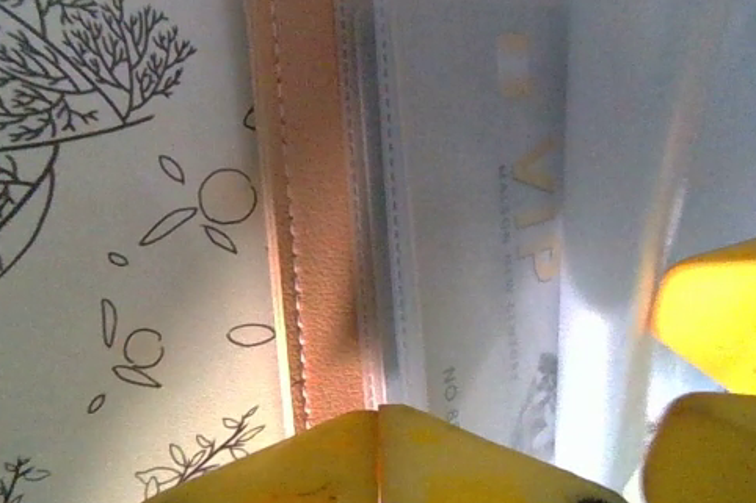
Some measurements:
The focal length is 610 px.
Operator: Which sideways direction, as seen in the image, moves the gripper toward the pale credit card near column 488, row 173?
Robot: right
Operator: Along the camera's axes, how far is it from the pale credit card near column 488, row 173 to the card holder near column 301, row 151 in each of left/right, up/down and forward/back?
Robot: left 3.2 centimetres, up 0.3 centimetres and back 1.2 centimetres
